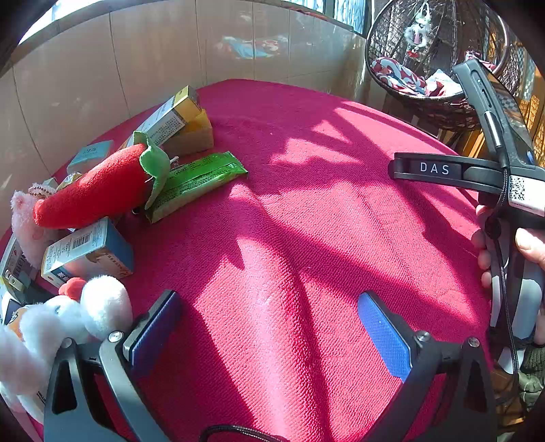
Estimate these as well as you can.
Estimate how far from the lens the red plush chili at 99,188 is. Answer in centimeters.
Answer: About 9.3 centimeters.
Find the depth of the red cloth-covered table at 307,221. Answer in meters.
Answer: Close to 0.143 meters.
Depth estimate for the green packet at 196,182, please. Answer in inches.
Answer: Estimated at 6.0 inches.
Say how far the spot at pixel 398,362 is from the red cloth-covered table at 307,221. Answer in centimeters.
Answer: Around 10.5 centimeters.
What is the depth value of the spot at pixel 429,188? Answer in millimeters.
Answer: It's about 170 millimeters away.
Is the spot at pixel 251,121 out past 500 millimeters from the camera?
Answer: no
